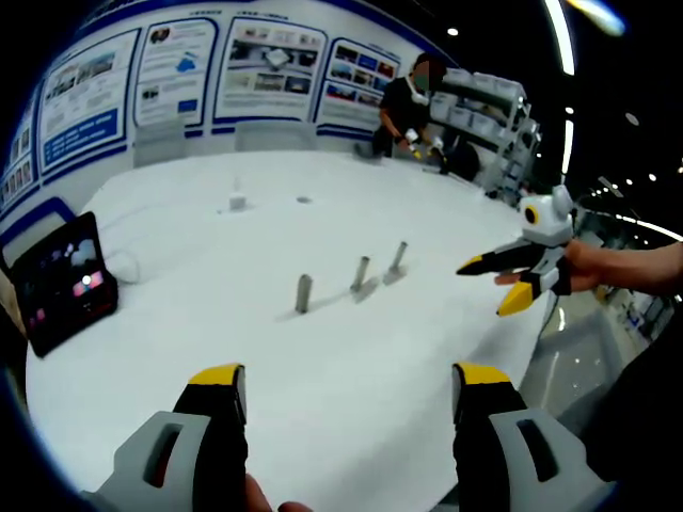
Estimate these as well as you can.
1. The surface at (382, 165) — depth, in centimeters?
The camera is 110.2 cm from the surface at (382, 165).
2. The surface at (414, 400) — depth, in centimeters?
The camera is 21.0 cm from the surface at (414, 400).
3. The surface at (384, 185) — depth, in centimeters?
The camera is 81.0 cm from the surface at (384, 185).
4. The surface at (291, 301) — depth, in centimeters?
The camera is 29.2 cm from the surface at (291, 301).
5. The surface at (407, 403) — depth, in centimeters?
The camera is 20.6 cm from the surface at (407, 403).
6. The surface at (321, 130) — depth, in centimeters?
The camera is 210.3 cm from the surface at (321, 130).
